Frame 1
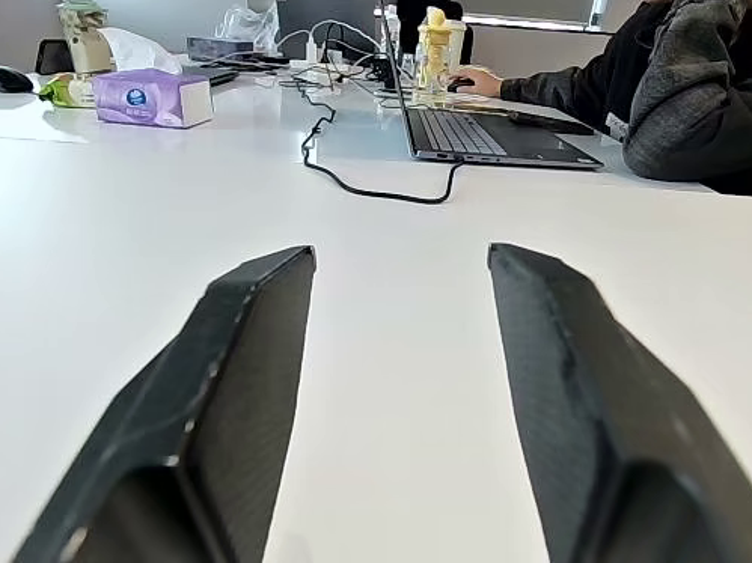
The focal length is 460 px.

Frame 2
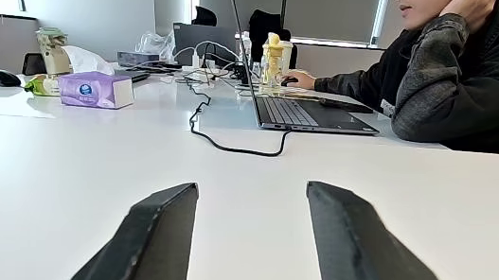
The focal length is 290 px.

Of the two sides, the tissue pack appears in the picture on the left.
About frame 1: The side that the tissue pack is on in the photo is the left.
